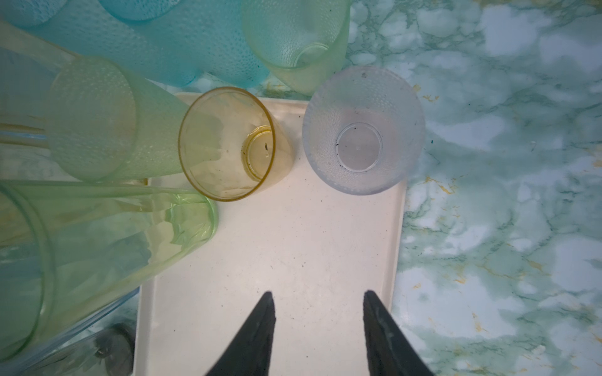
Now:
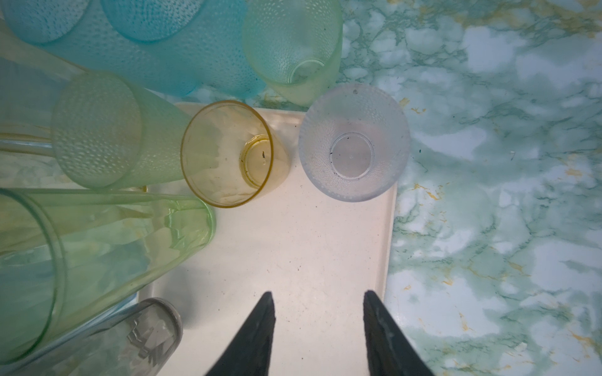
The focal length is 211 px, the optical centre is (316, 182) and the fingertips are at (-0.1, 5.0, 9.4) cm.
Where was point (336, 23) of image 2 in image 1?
[343, 3]
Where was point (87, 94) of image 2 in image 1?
[81, 82]
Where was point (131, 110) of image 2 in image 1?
[127, 99]
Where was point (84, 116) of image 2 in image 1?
[78, 106]
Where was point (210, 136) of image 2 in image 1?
[210, 126]
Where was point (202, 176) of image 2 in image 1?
[201, 168]
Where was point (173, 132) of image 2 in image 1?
[170, 122]
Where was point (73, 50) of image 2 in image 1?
[63, 34]
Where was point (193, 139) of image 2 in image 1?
[192, 129]
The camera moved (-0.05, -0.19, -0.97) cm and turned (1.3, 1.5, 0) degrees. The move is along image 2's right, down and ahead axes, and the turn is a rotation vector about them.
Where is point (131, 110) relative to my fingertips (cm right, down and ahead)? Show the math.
In image 1: (127, 99)
Lens distortion: small, but non-square pixels can throw off triangulation
Depth ≈ 14.0 cm
Right of the camera ≈ -12.3 cm
Down from the camera ≈ -4.5 cm
From the fingertips = (right, down, depth) − fingertips = (-12.3, -4.5, 14.0) − (-0.1, 5.0, 9.4) = (-12.2, -9.5, 4.6) cm
Between the fingers? no
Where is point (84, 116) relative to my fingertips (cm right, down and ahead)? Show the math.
In image 1: (78, 106)
Lens distortion: small
Corrected for the turn = (78, 106) rotated by (-1.3, -1.5, 0) degrees = (67, 109)
Parallax in x = 67 − 84 = -17 px
Pixels from centre = 67 − 316 = -249 px
Depth = (focal length × move right − pixels from centre × move ahead) ÷ parallax = (211 × (-0.05) − (-249) × (-0.97)) ÷ (-17) = (-10.55 − 241.53) ÷ (-17) = -252.08 ÷ (-17) = 14.8 cm
Right of the camera ≈ -16.4 cm
Down from the camera ≈ -4.4 cm
From the fingertips = (right, down, depth) − fingertips = (-16.4, -4.4, 14.8) − (-0.1, 5.0, 9.4) = (-16.3, -9.4, 5.4) cm
Between the fingers? no
